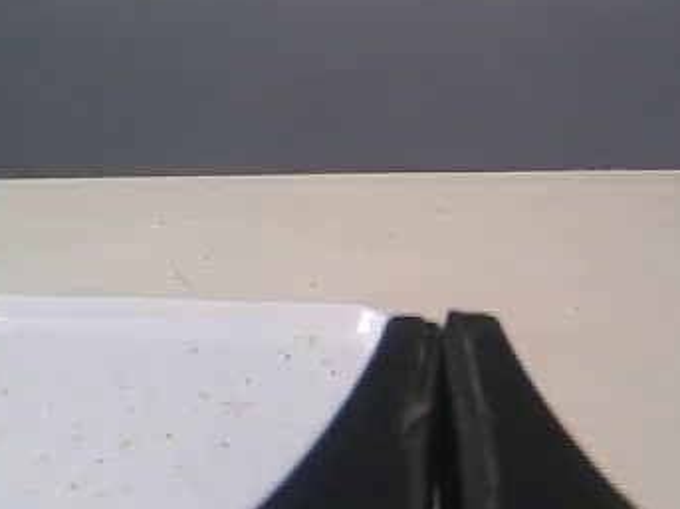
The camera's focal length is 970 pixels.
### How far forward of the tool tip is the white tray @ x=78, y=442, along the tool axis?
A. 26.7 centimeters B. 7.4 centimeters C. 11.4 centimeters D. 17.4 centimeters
A.

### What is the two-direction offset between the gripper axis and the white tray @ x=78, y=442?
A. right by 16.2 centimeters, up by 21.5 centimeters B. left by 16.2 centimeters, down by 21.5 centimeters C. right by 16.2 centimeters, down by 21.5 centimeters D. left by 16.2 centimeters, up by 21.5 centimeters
B.

